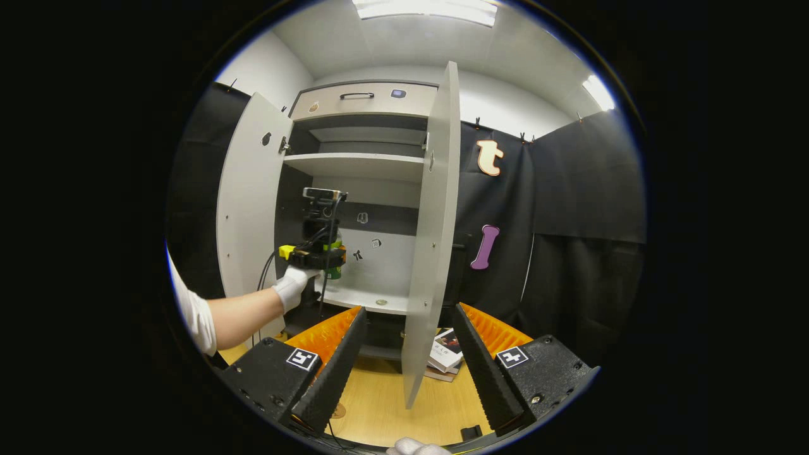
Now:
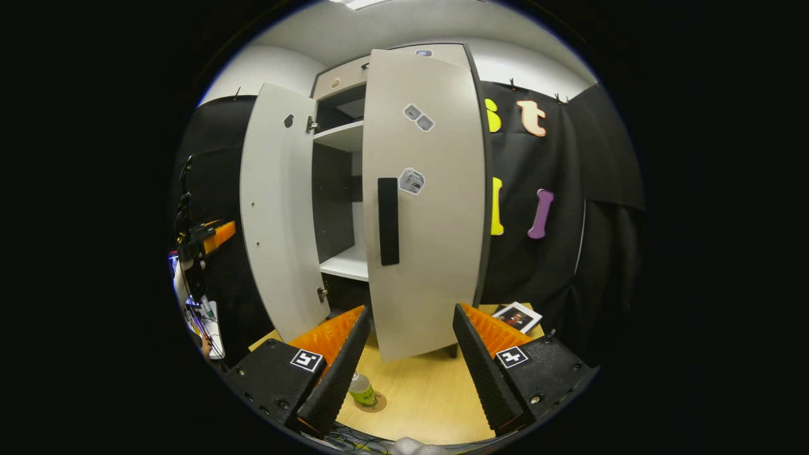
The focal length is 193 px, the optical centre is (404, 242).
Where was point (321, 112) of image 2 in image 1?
[294, 134]
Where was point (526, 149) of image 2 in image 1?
[476, 187]
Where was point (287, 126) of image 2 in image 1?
[263, 144]
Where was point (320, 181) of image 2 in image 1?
[284, 202]
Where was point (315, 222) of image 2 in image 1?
[275, 241]
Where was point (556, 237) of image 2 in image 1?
[501, 268]
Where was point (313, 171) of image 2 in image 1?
[280, 192]
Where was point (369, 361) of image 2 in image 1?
hidden
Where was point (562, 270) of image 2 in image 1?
[506, 296]
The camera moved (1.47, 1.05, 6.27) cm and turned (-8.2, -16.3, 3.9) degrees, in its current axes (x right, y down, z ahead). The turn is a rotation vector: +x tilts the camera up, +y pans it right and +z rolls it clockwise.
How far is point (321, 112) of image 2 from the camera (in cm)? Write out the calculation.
Same point in image 1: (294, 134)
Lens distortion: too large to triangulate
Estimated depth ≈ 43.7 cm
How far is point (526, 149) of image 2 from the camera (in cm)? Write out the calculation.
Same point in image 1: (476, 187)
Lens distortion: too large to triangulate
Estimated depth ≈ 72.7 cm
